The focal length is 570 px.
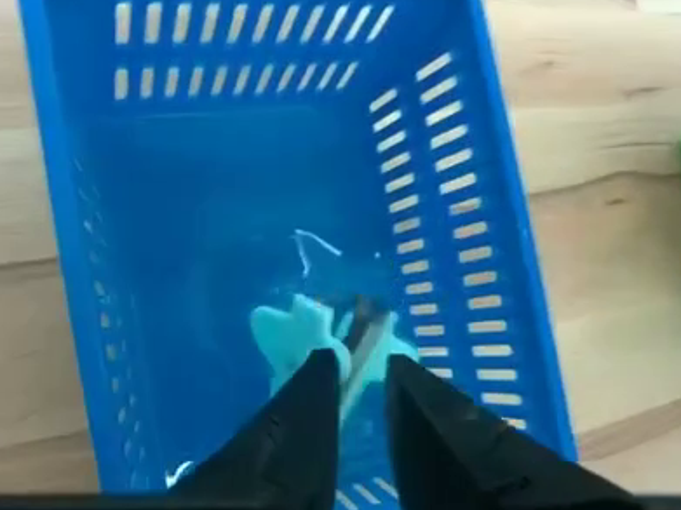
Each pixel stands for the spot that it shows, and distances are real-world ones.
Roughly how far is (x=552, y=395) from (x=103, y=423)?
0.118m

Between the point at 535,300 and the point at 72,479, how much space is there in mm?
153

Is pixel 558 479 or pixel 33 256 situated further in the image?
pixel 33 256

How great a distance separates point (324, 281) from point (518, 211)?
0.259 feet

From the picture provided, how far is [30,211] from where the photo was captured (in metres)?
0.180

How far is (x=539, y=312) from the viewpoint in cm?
16.2

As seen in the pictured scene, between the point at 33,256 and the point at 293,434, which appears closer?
the point at 293,434

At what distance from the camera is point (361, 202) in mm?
225

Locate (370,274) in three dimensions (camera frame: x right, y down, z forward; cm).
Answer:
(1.1, 0.8, 22.2)

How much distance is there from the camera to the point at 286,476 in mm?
60

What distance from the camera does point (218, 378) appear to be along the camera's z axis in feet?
0.647

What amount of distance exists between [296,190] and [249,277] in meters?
0.039

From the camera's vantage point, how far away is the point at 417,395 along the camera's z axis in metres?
0.084

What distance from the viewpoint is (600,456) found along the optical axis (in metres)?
0.256

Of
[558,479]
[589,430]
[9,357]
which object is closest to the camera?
[558,479]

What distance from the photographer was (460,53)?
176 mm

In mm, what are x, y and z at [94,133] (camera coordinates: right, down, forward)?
(-83, -41, 187)

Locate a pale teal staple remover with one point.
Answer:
[310, 329]
